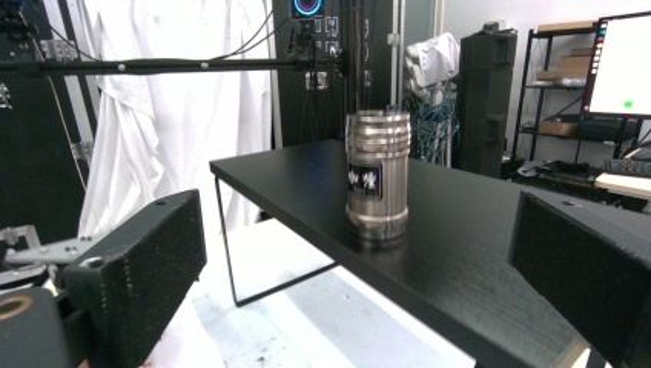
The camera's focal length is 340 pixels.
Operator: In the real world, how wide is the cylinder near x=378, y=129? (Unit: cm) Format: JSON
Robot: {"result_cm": 3.7}
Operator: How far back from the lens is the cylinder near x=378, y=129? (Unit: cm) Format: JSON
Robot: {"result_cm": 19.6}
